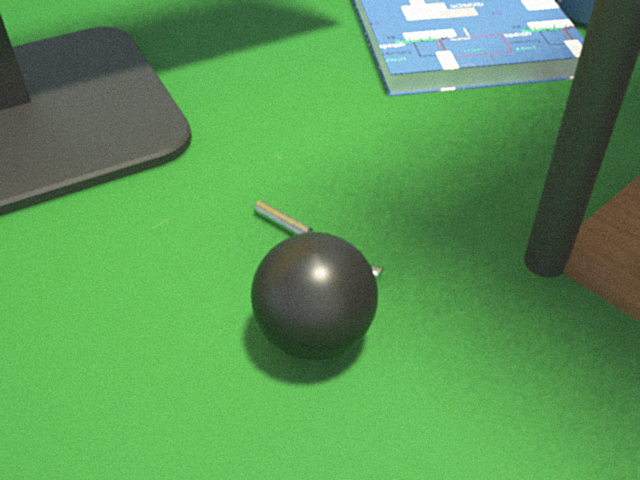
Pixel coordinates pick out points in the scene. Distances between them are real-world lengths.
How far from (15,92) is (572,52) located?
1.198 feet

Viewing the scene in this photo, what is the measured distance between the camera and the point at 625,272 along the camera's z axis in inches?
14.04

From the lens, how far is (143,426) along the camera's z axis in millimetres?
307

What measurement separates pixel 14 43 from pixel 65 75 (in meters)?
0.083

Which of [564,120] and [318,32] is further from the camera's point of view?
[318,32]

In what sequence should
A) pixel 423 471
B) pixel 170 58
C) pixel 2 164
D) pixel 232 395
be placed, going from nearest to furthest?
pixel 423 471 → pixel 232 395 → pixel 2 164 → pixel 170 58

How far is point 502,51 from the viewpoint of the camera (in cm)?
48.7

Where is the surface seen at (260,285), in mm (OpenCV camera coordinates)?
(-25, 19, 305)

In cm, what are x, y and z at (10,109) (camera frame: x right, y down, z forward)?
(-19.7, -8.3, 45.8)

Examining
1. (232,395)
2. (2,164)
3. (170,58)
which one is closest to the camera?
(232,395)

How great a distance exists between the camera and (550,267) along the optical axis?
14.16 inches

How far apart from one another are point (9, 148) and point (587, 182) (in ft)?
1.065

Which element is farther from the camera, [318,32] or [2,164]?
[318,32]

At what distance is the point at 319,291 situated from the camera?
0.293 metres

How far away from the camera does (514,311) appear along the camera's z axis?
0.350 m

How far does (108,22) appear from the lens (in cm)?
55.7

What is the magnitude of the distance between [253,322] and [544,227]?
0.147m

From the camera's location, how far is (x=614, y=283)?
0.351 meters

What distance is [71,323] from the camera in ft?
1.140

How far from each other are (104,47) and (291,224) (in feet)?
0.745

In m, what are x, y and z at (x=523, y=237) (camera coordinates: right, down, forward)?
(0.109, -0.001, 0.386)

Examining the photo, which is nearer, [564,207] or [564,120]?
[564,120]

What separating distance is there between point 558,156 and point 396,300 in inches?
4.02
